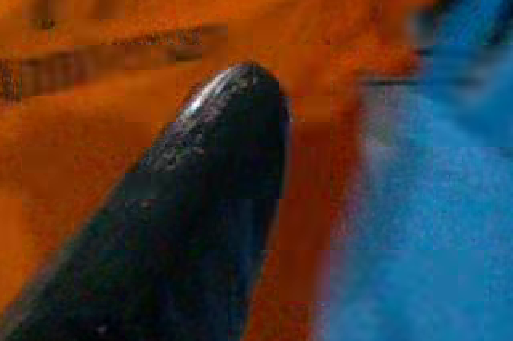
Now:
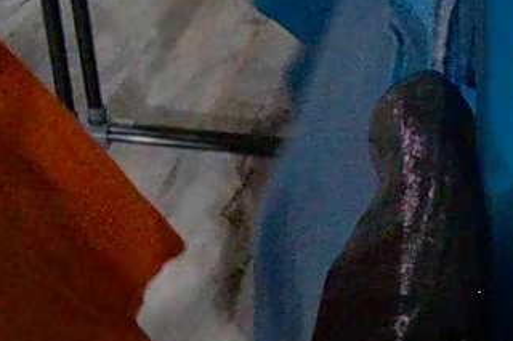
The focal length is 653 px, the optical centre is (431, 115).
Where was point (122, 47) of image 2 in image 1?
hidden
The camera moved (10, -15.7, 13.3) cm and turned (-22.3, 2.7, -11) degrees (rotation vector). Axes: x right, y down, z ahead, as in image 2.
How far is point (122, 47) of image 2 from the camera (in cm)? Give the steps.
Match in image 1: hidden, so can't triangulate
Depth by eye ≈ 90.9 cm
